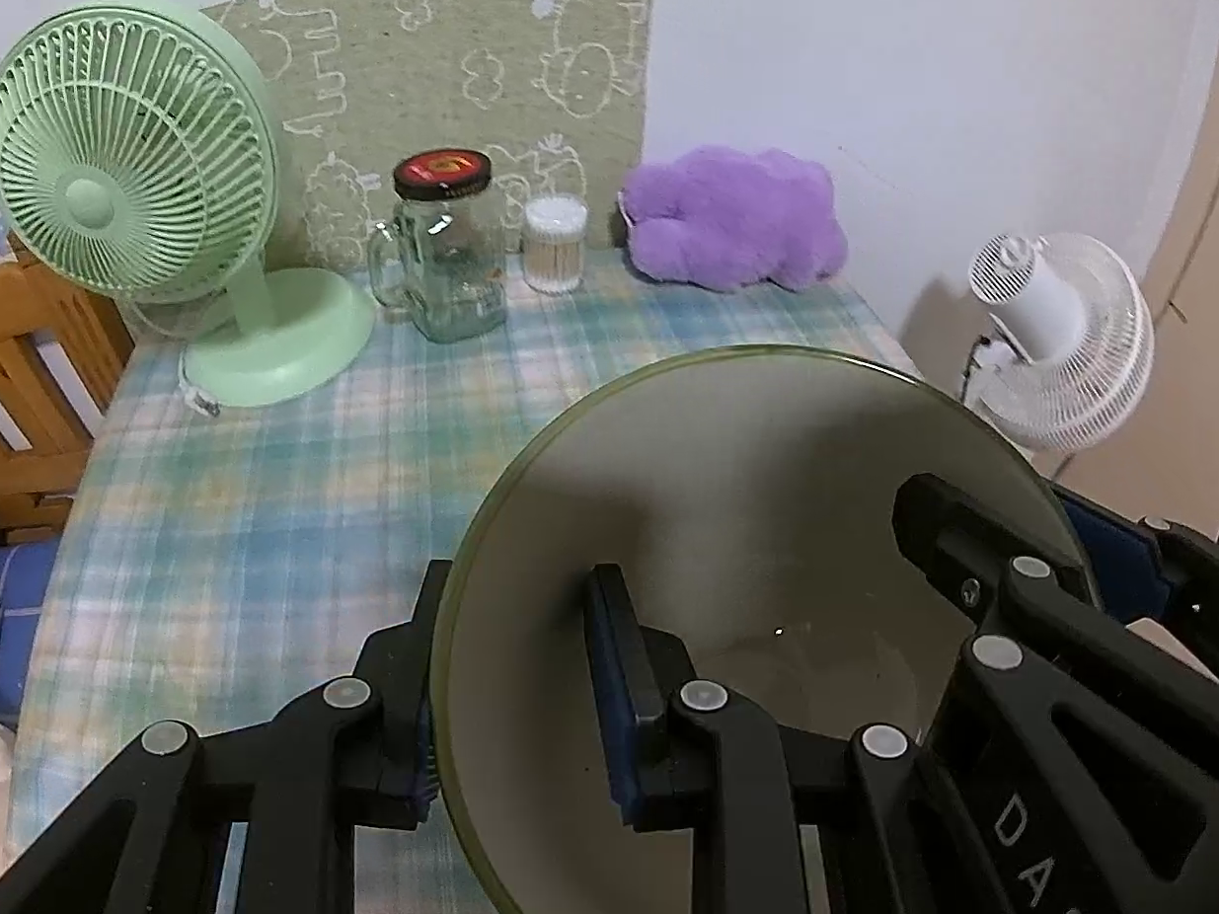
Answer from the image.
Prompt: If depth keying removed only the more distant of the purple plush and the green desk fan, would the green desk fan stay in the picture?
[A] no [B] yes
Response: [B]

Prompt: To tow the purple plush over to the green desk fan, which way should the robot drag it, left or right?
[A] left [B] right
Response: [A]

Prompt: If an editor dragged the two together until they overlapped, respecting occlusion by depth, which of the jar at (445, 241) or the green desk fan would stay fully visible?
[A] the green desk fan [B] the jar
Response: [A]

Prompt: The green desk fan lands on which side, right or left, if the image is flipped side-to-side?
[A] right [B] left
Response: [A]

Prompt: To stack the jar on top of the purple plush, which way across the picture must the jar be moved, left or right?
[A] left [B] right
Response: [B]

